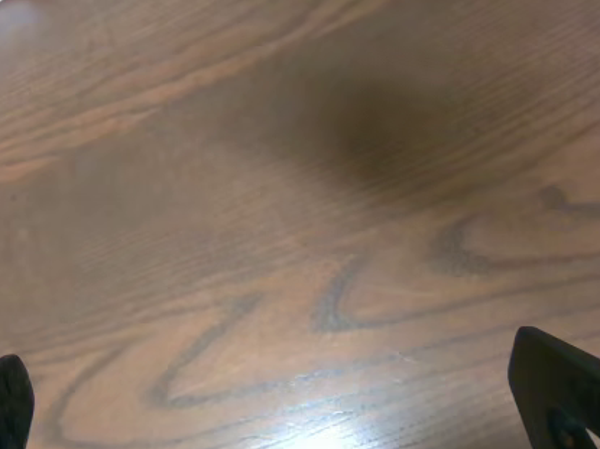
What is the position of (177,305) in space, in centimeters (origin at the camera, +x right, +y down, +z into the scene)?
(-9.6, 6.3, 35.9)

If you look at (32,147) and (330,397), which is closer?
(330,397)

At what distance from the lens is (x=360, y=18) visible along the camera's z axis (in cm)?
37.8

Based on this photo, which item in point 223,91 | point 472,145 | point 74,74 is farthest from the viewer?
point 74,74

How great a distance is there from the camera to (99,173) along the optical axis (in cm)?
39.5

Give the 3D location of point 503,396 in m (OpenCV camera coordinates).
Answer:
(0.039, 0.033, 0.095)

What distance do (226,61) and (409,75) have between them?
0.498ft

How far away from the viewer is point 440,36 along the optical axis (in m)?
0.363

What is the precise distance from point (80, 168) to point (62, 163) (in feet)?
0.066

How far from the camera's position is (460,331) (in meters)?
0.320

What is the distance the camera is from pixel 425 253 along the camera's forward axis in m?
0.334

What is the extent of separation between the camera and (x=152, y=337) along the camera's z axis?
35.7 cm

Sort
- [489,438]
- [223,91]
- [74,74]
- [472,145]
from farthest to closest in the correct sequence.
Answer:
[74,74]
[223,91]
[472,145]
[489,438]

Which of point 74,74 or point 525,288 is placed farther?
point 74,74

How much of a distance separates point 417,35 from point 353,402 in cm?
27.5

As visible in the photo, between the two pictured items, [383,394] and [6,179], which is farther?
[6,179]

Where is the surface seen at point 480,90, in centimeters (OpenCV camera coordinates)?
(13.0, -9.8, 35.0)

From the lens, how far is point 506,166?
335 mm

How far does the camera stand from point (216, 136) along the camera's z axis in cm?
38.1

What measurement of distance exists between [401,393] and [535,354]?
0.249 m

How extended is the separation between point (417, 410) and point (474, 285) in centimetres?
9.1

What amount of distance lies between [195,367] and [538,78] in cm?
32.3

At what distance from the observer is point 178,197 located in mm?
377
